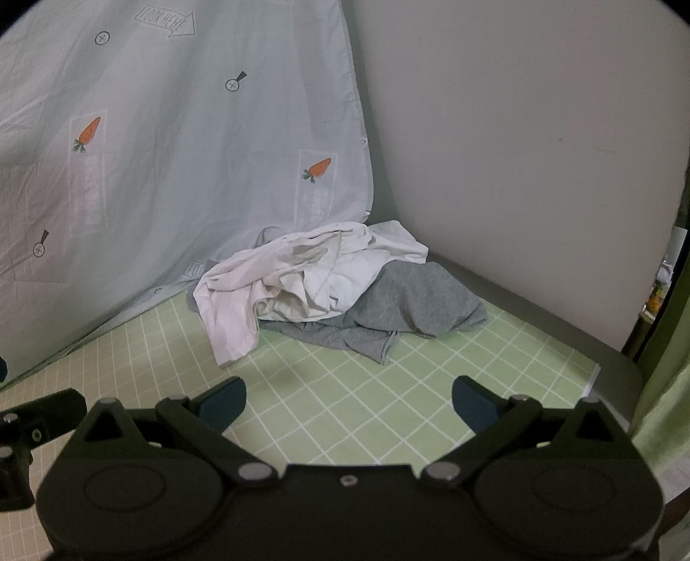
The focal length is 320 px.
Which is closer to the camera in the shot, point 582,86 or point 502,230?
point 582,86

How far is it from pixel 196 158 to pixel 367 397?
1.711 ft

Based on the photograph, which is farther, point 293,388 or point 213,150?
point 213,150

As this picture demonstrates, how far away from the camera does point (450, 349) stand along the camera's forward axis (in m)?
0.416

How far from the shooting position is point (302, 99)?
58.9cm

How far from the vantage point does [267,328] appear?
1.604ft

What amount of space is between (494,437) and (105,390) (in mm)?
526

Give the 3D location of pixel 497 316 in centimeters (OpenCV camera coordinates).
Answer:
(23.3, 3.1, 45.5)

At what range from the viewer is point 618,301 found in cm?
34.6

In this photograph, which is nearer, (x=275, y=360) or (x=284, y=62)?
(x=275, y=360)

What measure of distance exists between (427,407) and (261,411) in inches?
7.76

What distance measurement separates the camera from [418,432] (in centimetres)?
32.2

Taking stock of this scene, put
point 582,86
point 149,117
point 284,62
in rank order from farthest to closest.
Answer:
point 284,62 > point 149,117 > point 582,86

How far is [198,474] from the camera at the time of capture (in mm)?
49

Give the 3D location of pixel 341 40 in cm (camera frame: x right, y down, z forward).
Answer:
(-1.3, -57.0, 54.6)

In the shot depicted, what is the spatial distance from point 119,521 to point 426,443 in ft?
1.069

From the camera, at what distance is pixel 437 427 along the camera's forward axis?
322 millimetres

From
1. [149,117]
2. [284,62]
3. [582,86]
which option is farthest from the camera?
[284,62]

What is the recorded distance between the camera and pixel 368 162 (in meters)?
0.624

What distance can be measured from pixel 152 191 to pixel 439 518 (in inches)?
24.85

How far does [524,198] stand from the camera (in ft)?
1.417

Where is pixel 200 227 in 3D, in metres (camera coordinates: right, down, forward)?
(-0.289, -0.134, 0.573)

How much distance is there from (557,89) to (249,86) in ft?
1.840
